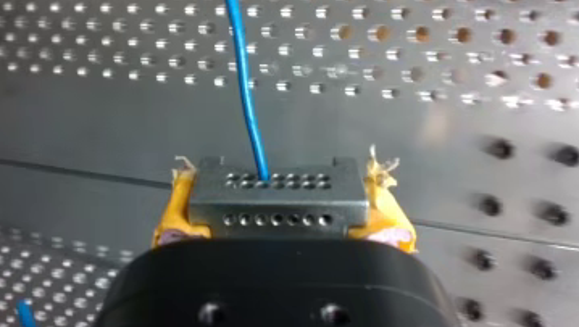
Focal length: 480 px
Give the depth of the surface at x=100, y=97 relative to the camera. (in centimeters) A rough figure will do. 32 centimeters
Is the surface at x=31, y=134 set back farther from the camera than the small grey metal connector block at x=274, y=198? yep
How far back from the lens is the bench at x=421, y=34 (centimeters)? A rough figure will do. 25 centimeters
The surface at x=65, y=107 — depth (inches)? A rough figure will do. 13 inches
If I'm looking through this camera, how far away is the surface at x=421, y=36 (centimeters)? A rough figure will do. 25 centimeters
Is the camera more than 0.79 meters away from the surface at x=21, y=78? nope
